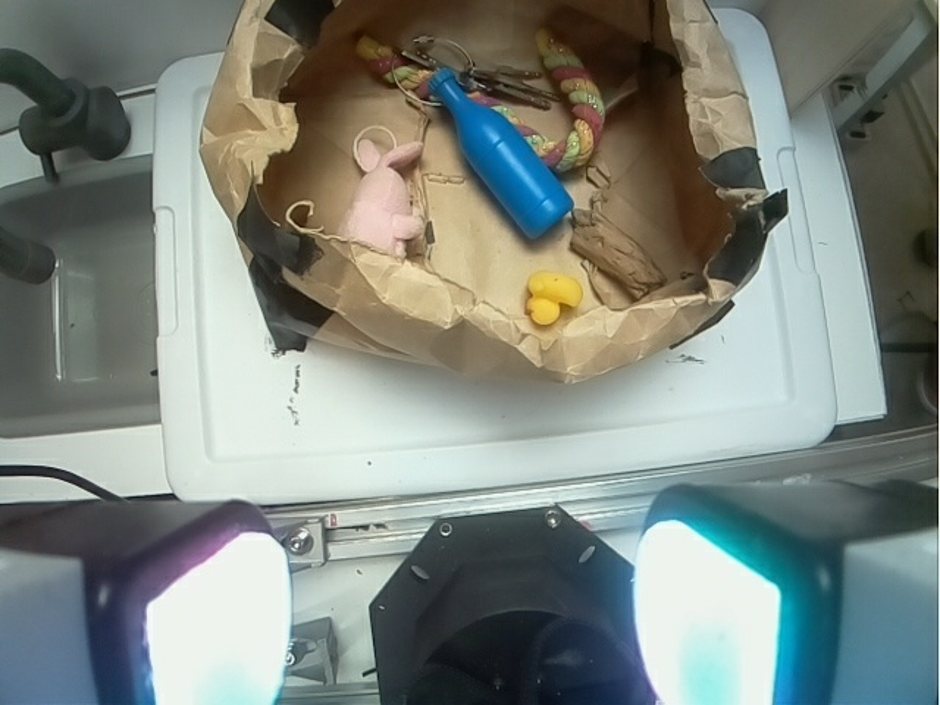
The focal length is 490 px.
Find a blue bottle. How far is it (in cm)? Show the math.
Pixel: (523, 184)
Opposite edges: (435, 73), (554, 222)
Size in the image = √((554 − 435)² + (222 − 73)²) = 191 px
True size ≈ 11.3 cm
Distance from the camera = focal length × true size / size in the image = 490 × 11.3 / 191 = 29.0 cm
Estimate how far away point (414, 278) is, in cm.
19.3
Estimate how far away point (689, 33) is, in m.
0.200
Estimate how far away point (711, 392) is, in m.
0.287
